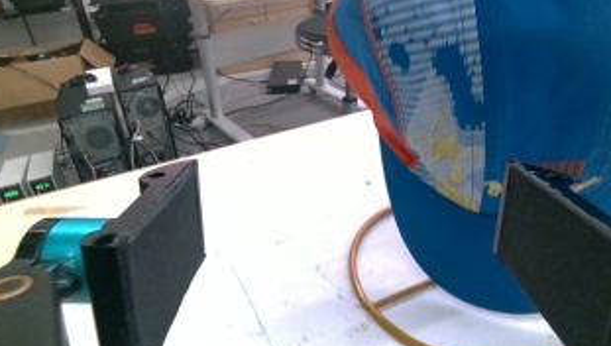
The camera's distance to the surface at (507, 341) comes out to 0.25 m.
The camera's distance to the surface at (54, 109) comes out to 2.16 m.
The camera's distance to the surface at (393, 246) comes out to 0.32 m.
The camera's distance to the surface at (105, 140) comes out to 1.39 m.
